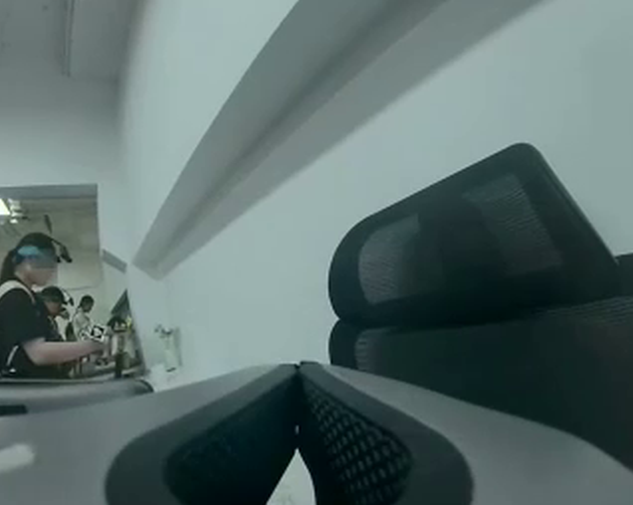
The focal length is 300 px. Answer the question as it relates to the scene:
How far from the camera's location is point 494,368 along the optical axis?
32.9cm

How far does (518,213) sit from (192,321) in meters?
1.50

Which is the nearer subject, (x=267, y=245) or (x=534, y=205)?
(x=534, y=205)

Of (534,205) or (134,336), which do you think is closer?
(534,205)

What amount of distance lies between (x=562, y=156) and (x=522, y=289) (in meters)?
0.17

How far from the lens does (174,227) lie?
1.35 metres

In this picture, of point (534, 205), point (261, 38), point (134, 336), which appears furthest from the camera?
point (134, 336)

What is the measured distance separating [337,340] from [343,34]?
1.808 ft

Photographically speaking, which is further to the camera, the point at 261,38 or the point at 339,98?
the point at 339,98

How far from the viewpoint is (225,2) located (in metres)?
0.53

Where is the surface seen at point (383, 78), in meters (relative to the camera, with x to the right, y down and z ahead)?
(0.117, -0.297, 0.460)

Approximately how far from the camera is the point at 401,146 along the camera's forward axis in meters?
0.46

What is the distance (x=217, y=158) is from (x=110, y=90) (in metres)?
2.29

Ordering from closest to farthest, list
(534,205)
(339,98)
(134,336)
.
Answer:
(534,205), (339,98), (134,336)

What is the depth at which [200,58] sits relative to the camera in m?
0.65

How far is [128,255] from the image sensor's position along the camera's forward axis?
197.3cm

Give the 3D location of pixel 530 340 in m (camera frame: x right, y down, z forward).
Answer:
(0.238, 0.102, 0.295)

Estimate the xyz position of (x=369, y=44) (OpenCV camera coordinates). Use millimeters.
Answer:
(98, -372, 465)

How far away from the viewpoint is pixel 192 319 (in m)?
1.45

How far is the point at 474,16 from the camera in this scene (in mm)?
325

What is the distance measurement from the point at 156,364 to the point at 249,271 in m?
1.45

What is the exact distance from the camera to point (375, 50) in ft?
1.51

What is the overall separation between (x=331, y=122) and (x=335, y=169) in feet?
0.32
